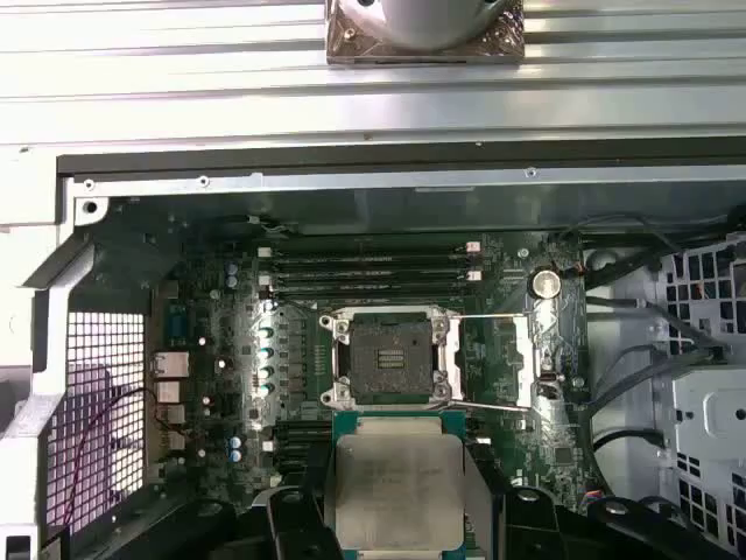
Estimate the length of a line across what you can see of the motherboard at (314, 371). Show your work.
True size ≈ 30.1 cm
Edges: (156, 371), (586, 371)
Size in pixels = 586 - 156 = 430 px
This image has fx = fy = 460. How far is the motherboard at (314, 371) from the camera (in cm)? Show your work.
Depth = focal length × true size / size in pixels = 460 × 30.1 / 430 = 32.2 cm
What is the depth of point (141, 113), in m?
0.379
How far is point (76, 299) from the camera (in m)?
0.237
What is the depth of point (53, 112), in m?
0.377
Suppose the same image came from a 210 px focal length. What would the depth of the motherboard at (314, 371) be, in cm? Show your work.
Depth = focal length × true size / size in pixels = 210 × 30.1 / 430 = 14.7 cm
